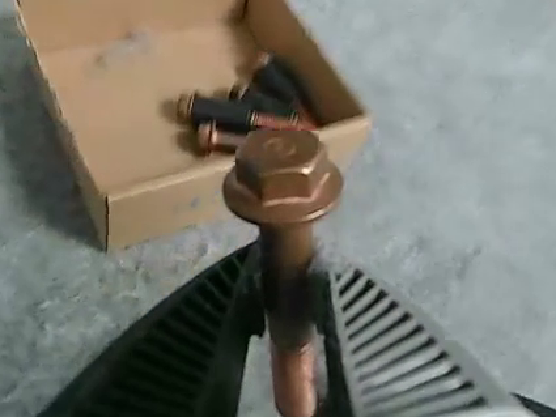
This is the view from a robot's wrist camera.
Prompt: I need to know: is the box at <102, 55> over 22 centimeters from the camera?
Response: Yes.

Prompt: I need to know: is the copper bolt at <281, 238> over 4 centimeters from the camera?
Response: Yes.

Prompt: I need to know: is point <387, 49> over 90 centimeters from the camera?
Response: No.

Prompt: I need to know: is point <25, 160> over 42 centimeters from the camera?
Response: No.

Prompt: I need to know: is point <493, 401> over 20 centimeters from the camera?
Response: No.

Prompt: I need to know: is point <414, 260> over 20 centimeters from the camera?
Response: Yes.

